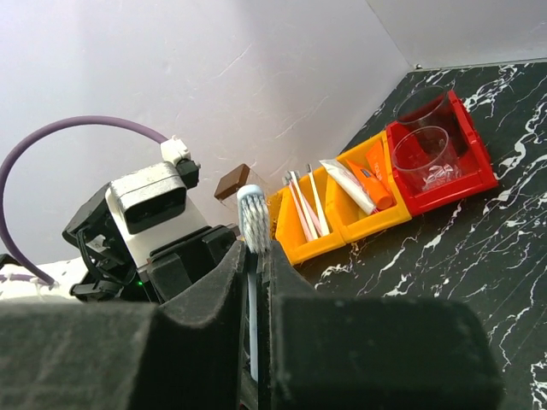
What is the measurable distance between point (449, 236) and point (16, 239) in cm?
79.0

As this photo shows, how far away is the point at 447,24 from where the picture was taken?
66.5 cm

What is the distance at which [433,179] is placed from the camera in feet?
1.567

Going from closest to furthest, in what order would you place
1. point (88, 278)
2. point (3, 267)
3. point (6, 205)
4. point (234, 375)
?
1. point (234, 375)
2. point (88, 278)
3. point (3, 267)
4. point (6, 205)

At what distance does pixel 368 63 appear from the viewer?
0.819 m

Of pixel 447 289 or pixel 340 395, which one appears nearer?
pixel 340 395

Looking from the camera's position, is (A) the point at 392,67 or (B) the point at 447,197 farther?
(A) the point at 392,67

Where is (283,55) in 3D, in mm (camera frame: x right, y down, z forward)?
(20, -341, 744)

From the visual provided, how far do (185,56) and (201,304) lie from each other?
0.708m

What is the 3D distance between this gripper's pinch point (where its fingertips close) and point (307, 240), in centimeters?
53.0

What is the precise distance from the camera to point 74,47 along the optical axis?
61.1 cm

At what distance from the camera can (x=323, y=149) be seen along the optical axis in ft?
2.777

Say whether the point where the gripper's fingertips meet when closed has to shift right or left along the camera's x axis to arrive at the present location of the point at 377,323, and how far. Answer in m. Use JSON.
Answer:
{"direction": "right", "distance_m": 0.018}

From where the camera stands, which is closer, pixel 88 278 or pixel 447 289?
pixel 88 278

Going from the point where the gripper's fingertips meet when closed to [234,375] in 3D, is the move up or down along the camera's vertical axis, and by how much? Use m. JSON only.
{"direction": "down", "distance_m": 0.025}

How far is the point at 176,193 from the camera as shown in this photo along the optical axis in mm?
217

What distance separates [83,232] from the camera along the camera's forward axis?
27.0 cm

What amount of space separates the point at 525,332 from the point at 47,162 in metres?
0.791

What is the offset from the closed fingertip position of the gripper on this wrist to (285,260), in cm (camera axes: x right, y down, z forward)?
(1.2, 0.1, -3.8)

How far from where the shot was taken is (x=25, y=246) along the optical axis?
2.215 ft

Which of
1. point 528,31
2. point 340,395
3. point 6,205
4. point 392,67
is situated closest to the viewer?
point 340,395

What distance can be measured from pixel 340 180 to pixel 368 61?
389 mm

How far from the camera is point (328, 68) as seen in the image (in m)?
0.789

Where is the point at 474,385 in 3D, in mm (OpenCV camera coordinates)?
(18, 16, 29)

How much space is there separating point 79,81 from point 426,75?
73.2 cm

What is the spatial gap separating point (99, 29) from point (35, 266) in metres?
0.463

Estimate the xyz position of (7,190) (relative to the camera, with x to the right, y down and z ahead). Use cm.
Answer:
(-51.0, -3.5, 63.5)
